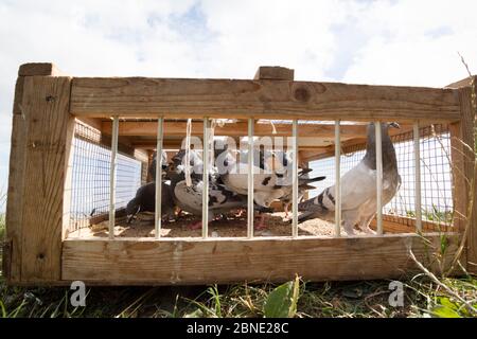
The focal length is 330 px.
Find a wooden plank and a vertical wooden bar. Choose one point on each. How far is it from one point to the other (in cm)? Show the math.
Wooden plank: pixel (246, 260), depth ≈ 69.5 cm
Vertical wooden bar: pixel (43, 176), depth ≈ 67.3 cm
Offset across the image ≈ 45.3 cm
Depth offset = 69.5 - 67.3 = 2.2 cm
Total distance = √(offset across the image² + depth offset²) = √(45.3² + 2.2²) = 45.4 cm
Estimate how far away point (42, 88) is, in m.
0.691
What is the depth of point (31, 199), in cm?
66.9
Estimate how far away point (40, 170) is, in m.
0.673
